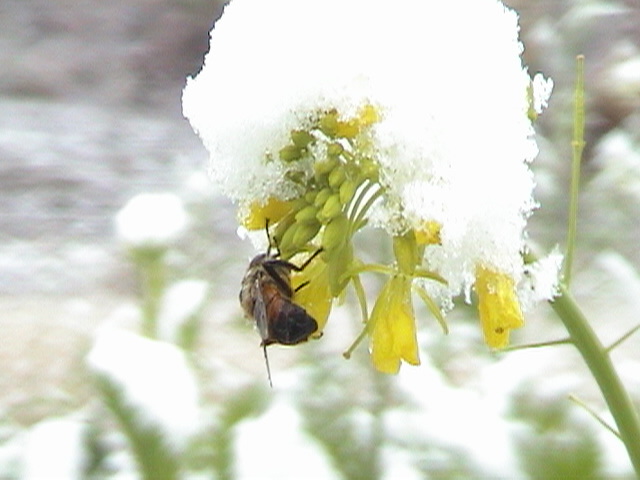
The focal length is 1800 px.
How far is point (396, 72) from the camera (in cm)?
22.8
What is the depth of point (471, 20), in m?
0.24
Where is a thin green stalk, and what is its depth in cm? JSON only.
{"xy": [576, 165], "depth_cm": 25.9}
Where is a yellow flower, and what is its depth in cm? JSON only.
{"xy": [394, 327], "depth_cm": 23.7}
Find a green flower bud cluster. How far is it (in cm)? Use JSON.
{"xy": [326, 190], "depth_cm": 23.2}
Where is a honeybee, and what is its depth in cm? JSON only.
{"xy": [276, 301], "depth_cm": 25.1}
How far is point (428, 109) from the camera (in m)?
0.23
